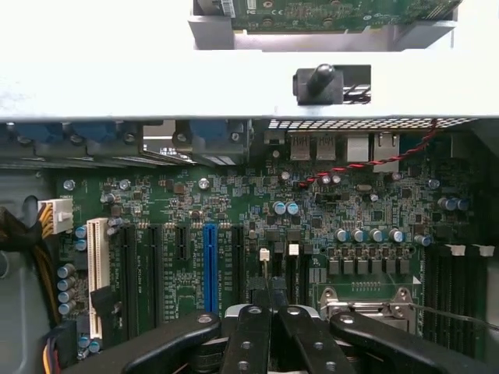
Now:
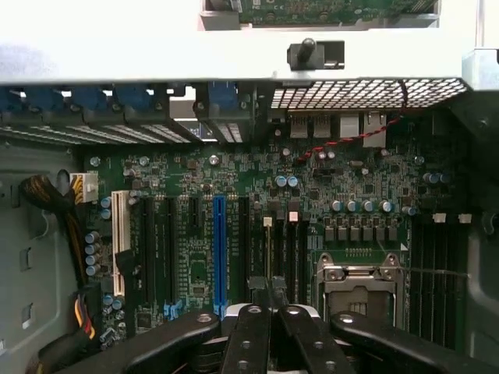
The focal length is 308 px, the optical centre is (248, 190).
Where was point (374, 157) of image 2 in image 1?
[384, 180]
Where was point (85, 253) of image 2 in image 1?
[57, 289]
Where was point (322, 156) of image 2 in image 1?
[326, 180]
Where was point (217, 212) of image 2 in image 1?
[207, 243]
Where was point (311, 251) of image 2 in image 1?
[313, 285]
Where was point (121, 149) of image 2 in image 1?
[98, 171]
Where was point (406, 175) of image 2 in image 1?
[419, 200]
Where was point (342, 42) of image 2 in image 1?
[368, 66]
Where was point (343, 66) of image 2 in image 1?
[368, 98]
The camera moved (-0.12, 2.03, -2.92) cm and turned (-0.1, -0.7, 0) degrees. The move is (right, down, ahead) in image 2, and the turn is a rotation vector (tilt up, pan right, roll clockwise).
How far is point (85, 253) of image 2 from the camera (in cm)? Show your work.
Same point in image 1: (57, 289)
Lens distortion: small
With the camera's turn undone = (57, 289) rotated by (0.1, 0.7, 0) degrees = (62, 288)
Parallax in y = 288 - 253 = 35 px
Pixels from centre = 288 - 190 = 98 px
Depth = (focal length · move down - pixels from centre · move ahead) / parallax = (308 · 2.03 - 98 · (-2.92)) / 35 = (625.24 - (-286.16)) / 35 = 911.4 / 35 = 26.0 cm
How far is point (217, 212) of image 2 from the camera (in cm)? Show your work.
Same point in image 1: (207, 243)
Lens distortion: small
With the camera's turn undone = (207, 243) rotated by (0.1, 0.7, 0) degrees = (211, 242)
Parallax in y = 242 - 212 = 30 px
Pixels from centre = 242 - 190 = 52 px
Depth = (focal length · move down - pixels from centre · move ahead) / parallax = (308 · 2.03 - 52 · (-2.92)) / 30 = (625.24 - (-151.84)) / 30 = 777.08 / 30 = 25.9 cm
